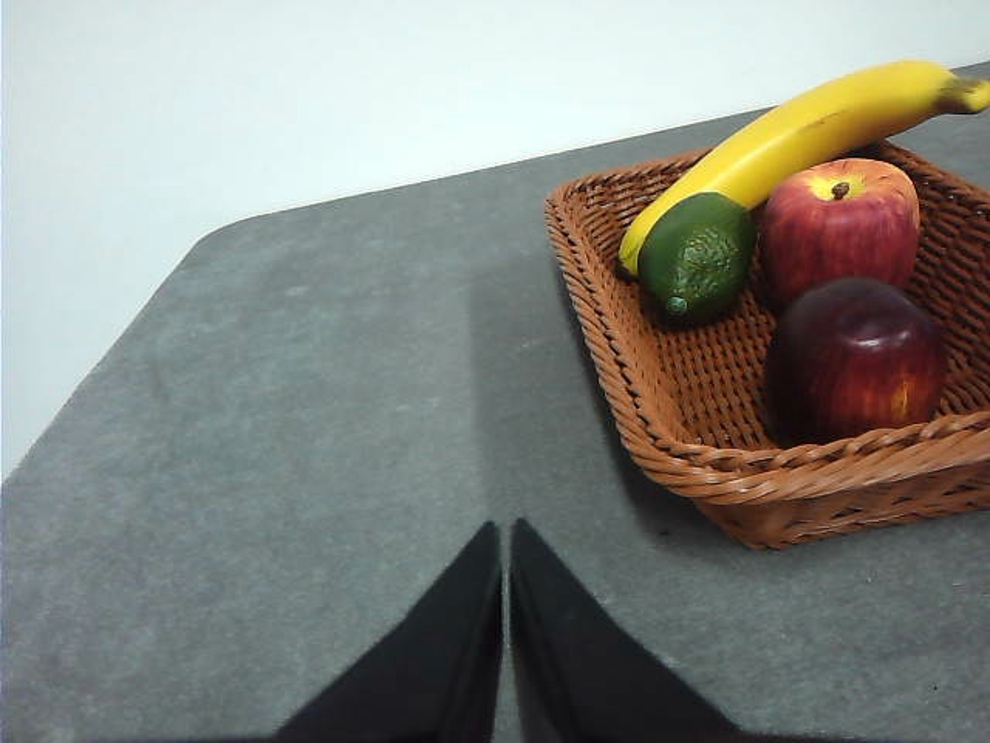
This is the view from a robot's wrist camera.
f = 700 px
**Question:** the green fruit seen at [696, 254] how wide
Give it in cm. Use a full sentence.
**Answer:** A grasp on the green fruit seen at [696, 254] requires a jaw opening of about 5.4 centimeters.

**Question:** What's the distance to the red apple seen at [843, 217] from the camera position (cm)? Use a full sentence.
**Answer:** The red apple seen at [843, 217] appears at a camera distance of 30.7 centimeters.

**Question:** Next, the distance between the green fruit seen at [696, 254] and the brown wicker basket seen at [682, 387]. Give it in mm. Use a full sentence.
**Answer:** Between the green fruit seen at [696, 254] and the brown wicker basket seen at [682, 387], the distance is 66 millimeters.

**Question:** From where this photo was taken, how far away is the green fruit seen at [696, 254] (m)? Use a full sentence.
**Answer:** Seen from the camera, the green fruit seen at [696, 254] lies at a depth of 0.341 meters.

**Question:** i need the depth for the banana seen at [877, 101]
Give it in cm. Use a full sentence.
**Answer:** In this image, the depth of the banana seen at [877, 101] is roughly 36.4 centimeters.

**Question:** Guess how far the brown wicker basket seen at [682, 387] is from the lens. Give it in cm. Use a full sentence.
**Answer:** The brown wicker basket seen at [682, 387] lies at roughly 33.0 centimeters from the camera.

